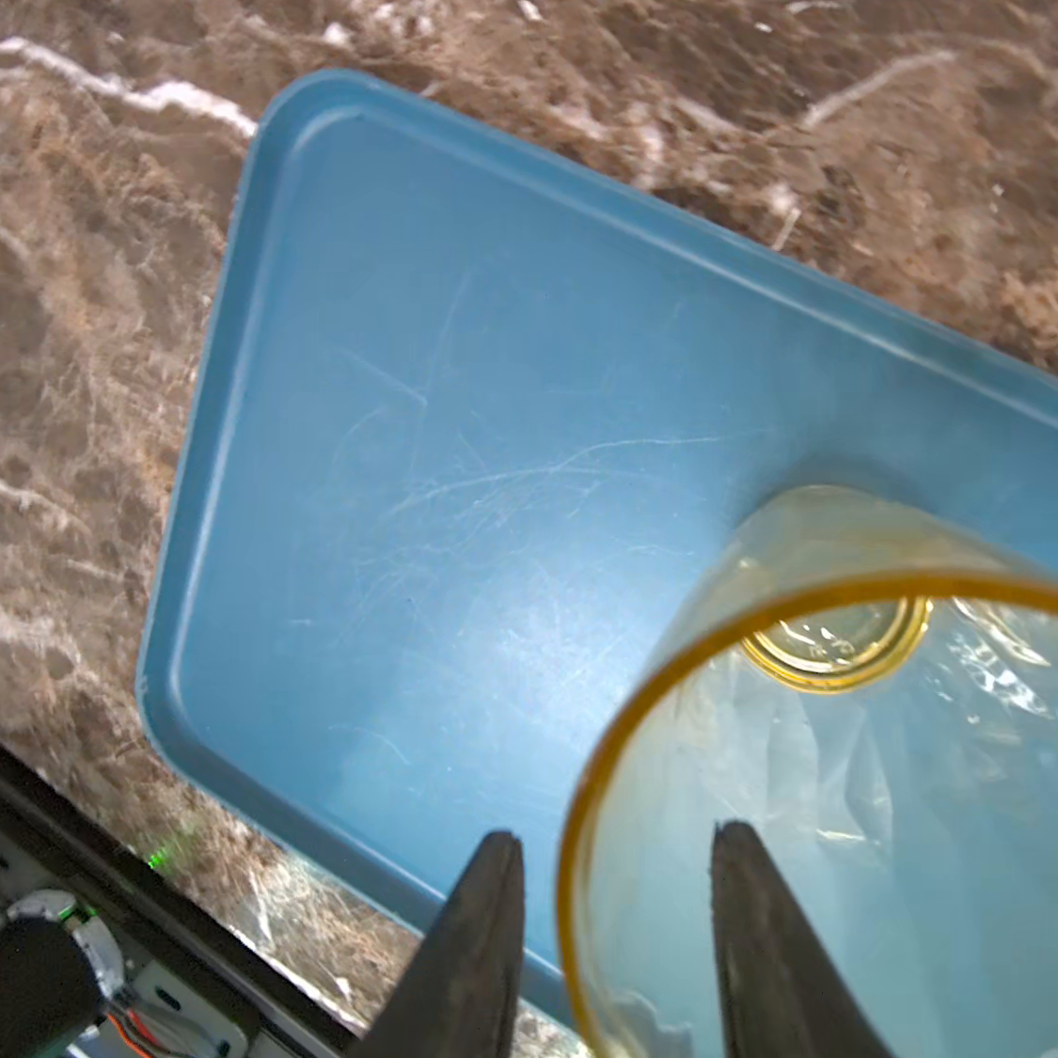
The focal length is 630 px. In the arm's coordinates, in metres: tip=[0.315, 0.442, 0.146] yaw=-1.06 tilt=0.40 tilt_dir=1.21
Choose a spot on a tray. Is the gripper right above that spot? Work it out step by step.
Tray: at (522, 377)
Going straight down, the gripper lands at: (711, 598)
Error right in the image ≈ -0.064 m
Error up in the image ≈ 0.069 m
Image right, in the arm's axes = (cos(yaw), sin(yaw)) = (cos(-1.06), sin(-1.06)) = (0.489, -0.872)
Image up, in the arm's axes = (-sin(yaw), cos(yaw)) = (0.872, 0.489)
Move = error right × image right + error up × image up = -0.064 × (0.489, -0.872) + 0.069 × (0.872, 0.489) = (0.029, 0.090) m
Goal = tip + move = (0.315, 0.442) + (0.029, 0.090) = (0.344, 0.532) m
Length of the move = √(0.029² + 0.090²) = 0.095 m
Lined up (within 0.02 m)? 0.095 ≥ 0.02, so no
